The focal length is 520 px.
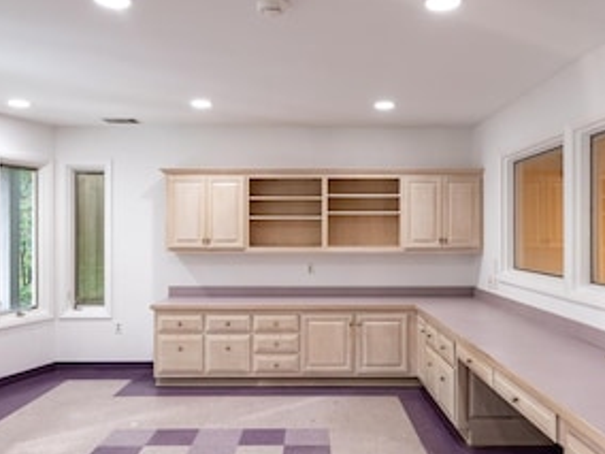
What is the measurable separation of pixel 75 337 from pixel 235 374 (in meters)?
1.86

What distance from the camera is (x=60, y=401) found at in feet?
14.8

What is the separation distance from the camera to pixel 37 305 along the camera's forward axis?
537cm

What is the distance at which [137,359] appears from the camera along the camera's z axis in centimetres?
551

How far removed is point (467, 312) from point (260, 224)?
7.27 feet

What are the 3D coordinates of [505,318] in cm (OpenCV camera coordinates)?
(156, 70, 394)

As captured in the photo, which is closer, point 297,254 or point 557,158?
point 557,158

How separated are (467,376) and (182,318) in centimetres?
261

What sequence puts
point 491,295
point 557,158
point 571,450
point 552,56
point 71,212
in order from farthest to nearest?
point 71,212, point 491,295, point 557,158, point 552,56, point 571,450

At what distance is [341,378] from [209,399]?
3.98ft

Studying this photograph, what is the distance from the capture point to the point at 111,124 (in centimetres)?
535

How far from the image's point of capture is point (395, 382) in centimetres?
489

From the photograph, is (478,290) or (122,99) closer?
(122,99)

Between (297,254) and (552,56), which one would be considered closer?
(552,56)

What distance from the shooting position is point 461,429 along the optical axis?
3.55 metres

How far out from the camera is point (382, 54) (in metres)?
3.08

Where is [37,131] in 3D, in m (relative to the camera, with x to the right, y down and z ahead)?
(-2.63, -0.95, 5.28)

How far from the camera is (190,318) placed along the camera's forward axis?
488cm

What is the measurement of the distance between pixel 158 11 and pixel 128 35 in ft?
1.31

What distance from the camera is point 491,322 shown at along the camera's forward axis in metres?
3.76

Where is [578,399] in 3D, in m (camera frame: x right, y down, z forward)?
(1.07, 0.67, 1.99)

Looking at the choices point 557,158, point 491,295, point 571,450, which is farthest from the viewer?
point 491,295

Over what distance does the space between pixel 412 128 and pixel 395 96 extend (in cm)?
128
